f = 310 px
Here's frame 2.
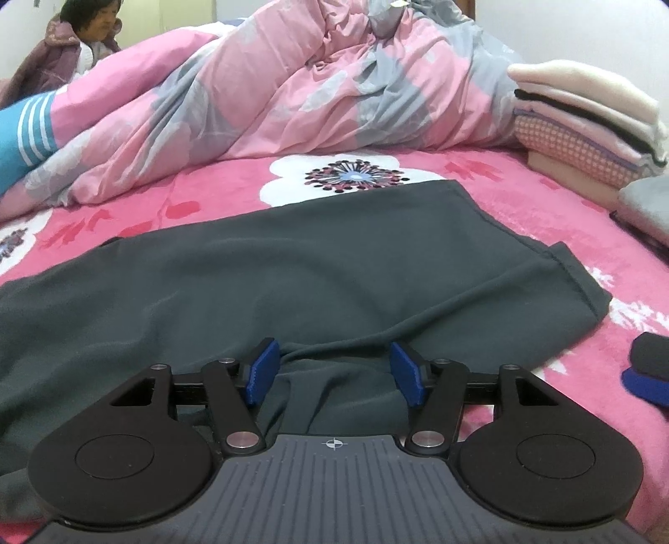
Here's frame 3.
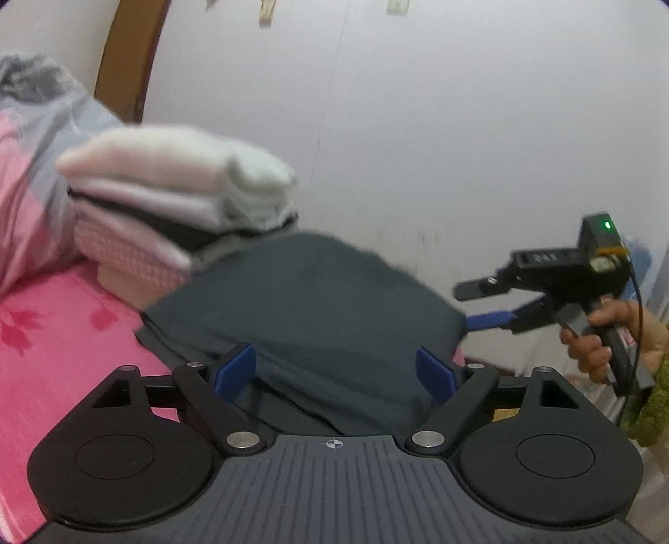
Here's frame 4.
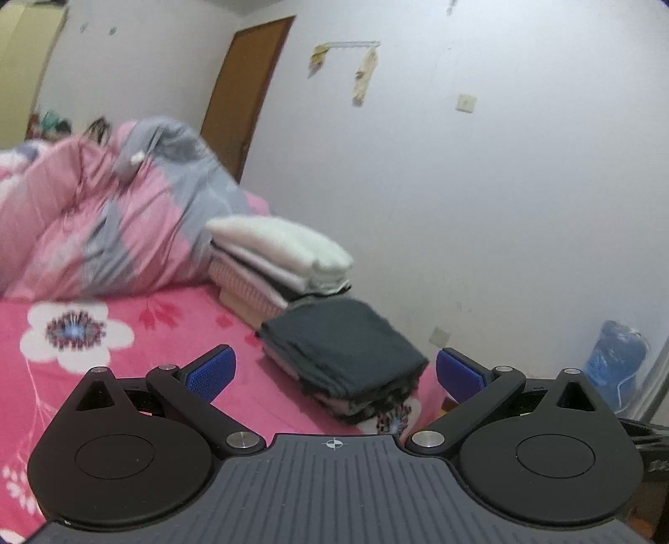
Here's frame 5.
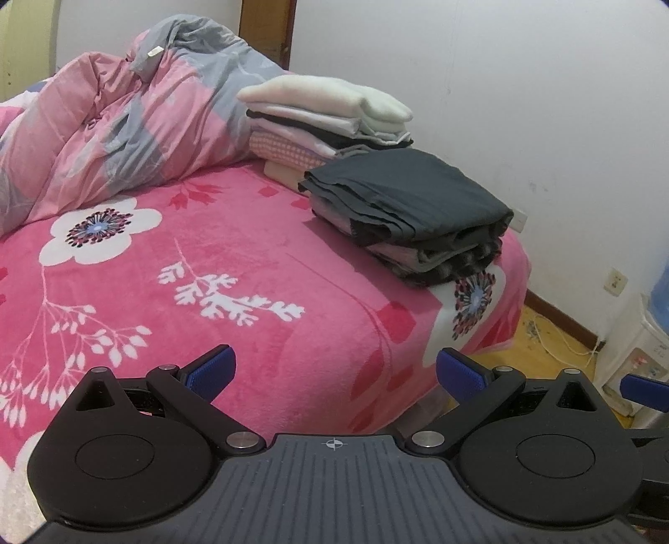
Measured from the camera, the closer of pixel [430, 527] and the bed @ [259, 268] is pixel [430, 527].
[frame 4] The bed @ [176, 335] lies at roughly 55.3 cm from the camera.
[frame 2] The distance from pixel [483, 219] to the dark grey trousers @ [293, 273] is 18.0 cm.
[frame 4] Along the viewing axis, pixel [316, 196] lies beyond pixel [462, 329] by 39.1 cm.
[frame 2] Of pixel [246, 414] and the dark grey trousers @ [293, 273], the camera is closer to pixel [246, 414].
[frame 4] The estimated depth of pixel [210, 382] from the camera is 10.9 cm.
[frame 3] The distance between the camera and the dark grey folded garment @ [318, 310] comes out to 23.9 cm.
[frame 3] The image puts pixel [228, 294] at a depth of 23.5 cm.
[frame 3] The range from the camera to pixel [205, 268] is 27.0 cm.
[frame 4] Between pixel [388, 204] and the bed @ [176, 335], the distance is 114.5 cm.
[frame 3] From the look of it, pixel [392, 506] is 4.3 cm from the camera.
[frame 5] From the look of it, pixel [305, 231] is 46.5 cm from the camera.
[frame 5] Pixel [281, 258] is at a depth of 40.0 cm.
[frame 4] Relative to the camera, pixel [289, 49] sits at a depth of 173.6 cm.
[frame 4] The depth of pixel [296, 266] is 58.6 cm.
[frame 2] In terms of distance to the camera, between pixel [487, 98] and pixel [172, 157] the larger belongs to pixel [487, 98].
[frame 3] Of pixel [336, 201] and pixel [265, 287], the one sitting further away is pixel [336, 201].
